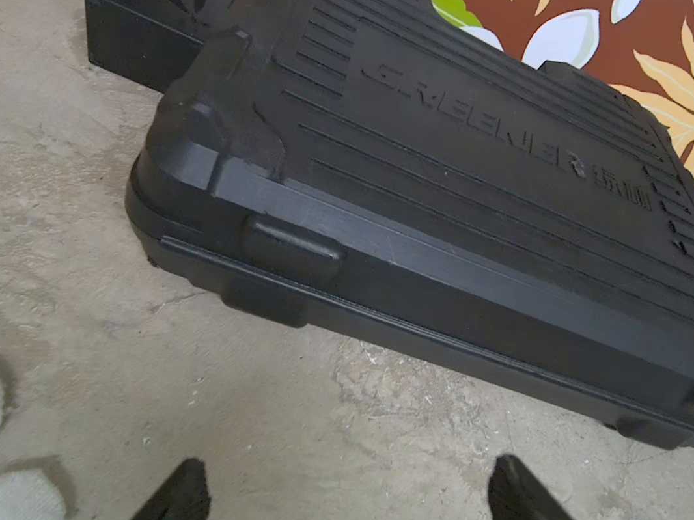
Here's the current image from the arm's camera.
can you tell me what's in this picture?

a black plastic case with greener on its lid sits on a rough concrete floor, next to another black object and a brown surface with a leaf pattern, with two dark gripper tips at the bottom.

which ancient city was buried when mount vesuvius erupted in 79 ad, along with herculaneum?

pompeii

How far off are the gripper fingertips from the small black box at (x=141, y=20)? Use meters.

Looks like 0.254 m.

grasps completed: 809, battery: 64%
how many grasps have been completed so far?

809 grasps

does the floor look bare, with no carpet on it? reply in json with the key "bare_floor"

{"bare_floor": true}

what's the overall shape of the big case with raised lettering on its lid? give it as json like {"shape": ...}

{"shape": "rectangular with rounded corners"}

